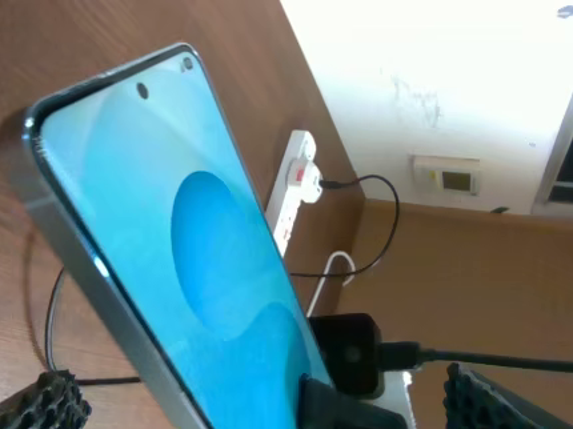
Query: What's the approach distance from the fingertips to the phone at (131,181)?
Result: 10 millimeters more.
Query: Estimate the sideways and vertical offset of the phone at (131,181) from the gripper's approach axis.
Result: Shift 26 millimeters left and 45 millimeters up.
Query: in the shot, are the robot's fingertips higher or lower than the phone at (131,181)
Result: In the shot, the robot's fingertips appear lower than the phone at (131,181).
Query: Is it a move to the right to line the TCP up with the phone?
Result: No
